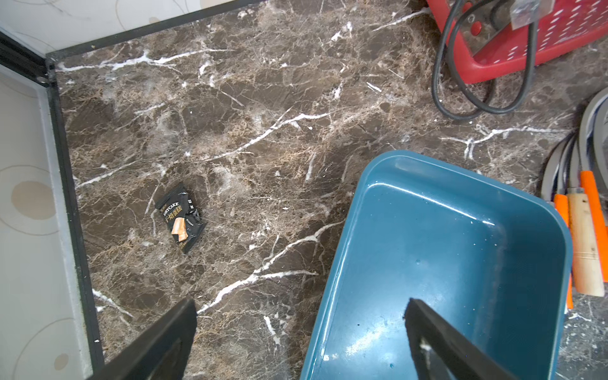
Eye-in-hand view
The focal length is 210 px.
which way to nudge the arm for the small black snack packet, left or right Answer: left
Teleop check — nudging the hand 80 millimeters forward, would it still be short of the small black snack packet? Yes or no? Answer: yes
